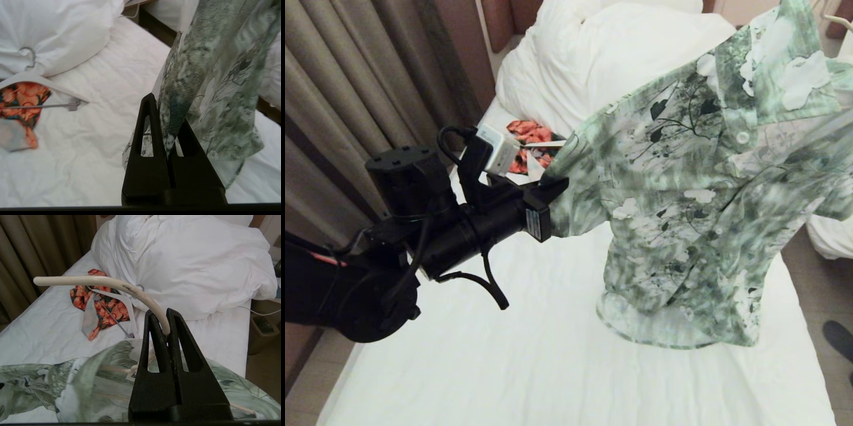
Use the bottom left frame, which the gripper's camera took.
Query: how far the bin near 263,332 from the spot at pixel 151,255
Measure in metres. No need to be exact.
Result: 1.1
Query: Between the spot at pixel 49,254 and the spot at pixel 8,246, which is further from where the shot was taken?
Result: spot at pixel 49,254
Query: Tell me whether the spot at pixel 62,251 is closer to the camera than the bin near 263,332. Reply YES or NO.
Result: NO
